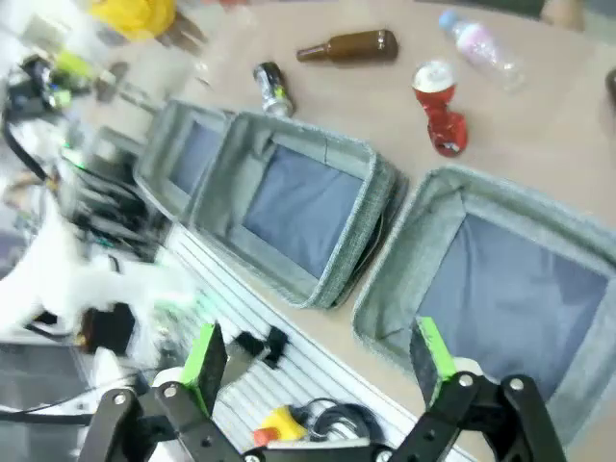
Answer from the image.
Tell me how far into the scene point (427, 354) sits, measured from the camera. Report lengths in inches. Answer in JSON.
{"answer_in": 4.5}
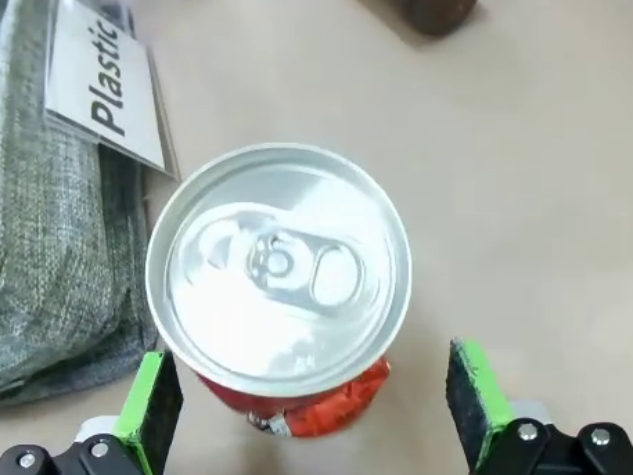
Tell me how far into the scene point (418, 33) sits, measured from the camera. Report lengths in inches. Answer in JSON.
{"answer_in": 10.4}
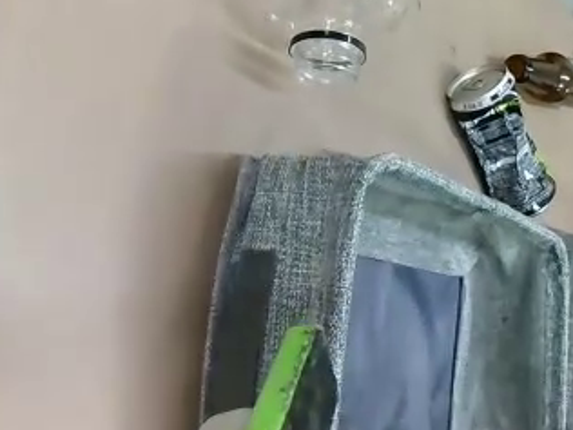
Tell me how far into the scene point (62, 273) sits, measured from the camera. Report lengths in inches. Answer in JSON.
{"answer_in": 10.6}
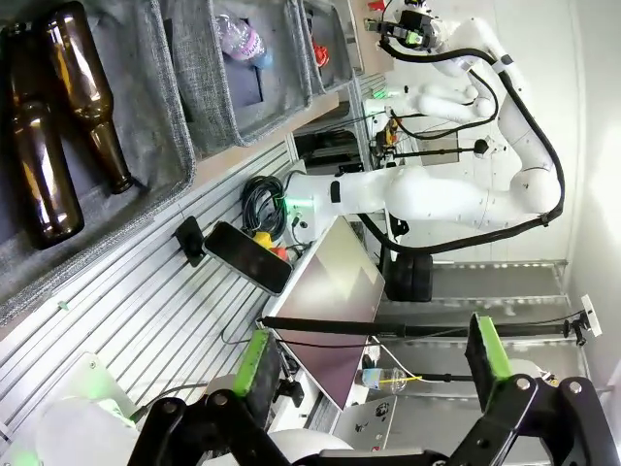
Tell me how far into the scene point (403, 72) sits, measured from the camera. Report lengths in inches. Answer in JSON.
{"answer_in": 123.5}
